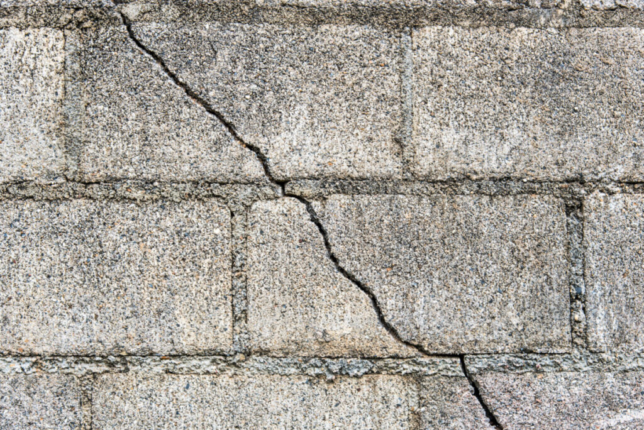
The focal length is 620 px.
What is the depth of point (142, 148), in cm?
75.2
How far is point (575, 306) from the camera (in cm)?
76.2
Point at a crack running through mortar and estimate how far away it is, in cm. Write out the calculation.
Pixel: (310, 214)
Endpoints: (114, 1), (500, 429)
Apparent span = √((500 − 114)² + (429 − 1)²) = 576 px
Real span ≈ 70.0 cm
Distance = focal length × real span ÷ apparent span = 620 × 70.0 ÷ 576 = 75.3 cm
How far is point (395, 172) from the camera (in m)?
0.76
